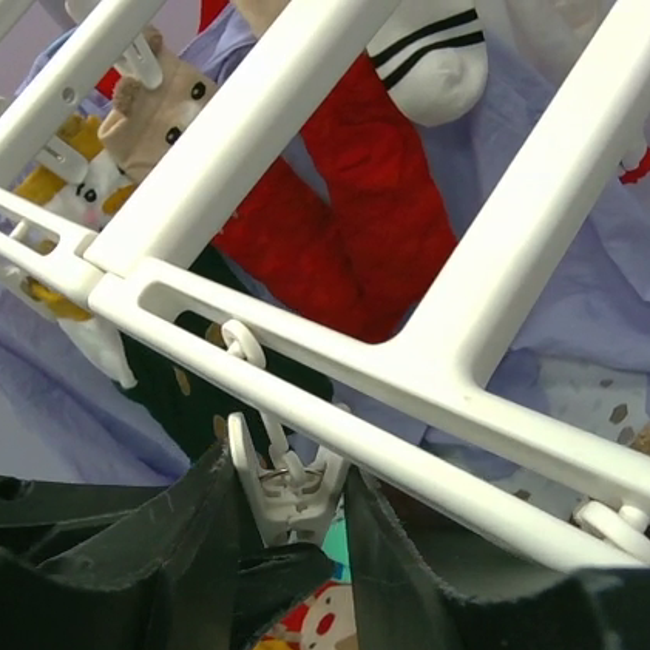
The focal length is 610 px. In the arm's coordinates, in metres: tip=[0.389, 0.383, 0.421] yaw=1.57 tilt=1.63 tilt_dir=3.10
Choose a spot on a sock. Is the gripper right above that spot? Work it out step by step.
Sock: pixel (428, 53)
Spot straight below the gripper: (291, 453)
Gap right in the image ≈ 0.066 m
Gap up in the image ≈ 0.298 m
Image right, in the arm's axes = (cos(yaw), sin(yaw)) = (cos(1.57), sin(1.57)) = (0.001, 1.000)
Image up, in the arm's axes = (-sin(yaw), cos(yaw)) = (-1.000, 0.001)
Move = gap right × image right + gap up × image up = 0.066 × (0.001, 1.000) + 0.298 × (-1.000, 0.001) = (-0.298, 0.066) m
New position = tip + move = (0.389, 0.383) + (-0.298, 0.066) = (0.091, 0.449) m
Length of the move = √((-0.298)² + 0.066²) = 0.305 m
Lined up (within 0.02 m)? 0.305 ≥ 0.02, so no
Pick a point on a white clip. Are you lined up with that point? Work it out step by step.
White clip: pixel (294, 501)
Spot straight below the gripper: (291, 453)
Gap right in the image ≈ 0.000 m
Gap up in the image ≈ -0.012 m
Image right, in the arm's axes = (cos(yaw), sin(yaw)) = (cos(1.57), sin(1.57)) = (0.001, 1.000)
Image up, in the arm's axes = (-sin(yaw), cos(yaw)) = (-1.000, 0.001)
Move = gap right × image right + gap up × image up = 0.000 × (0.001, 1.000) + (-0.012) × (-1.000, 0.001) = (0.012, 0.000) m
New position = tip + move = (0.389, 0.383) + (0.012, 0.000) = (0.401, 0.383) m
Length of the move = √(0.012² + 0.000²) = 0.012 m
Lined up (within 0.02 m)? 0.012 < 0.02, so yes
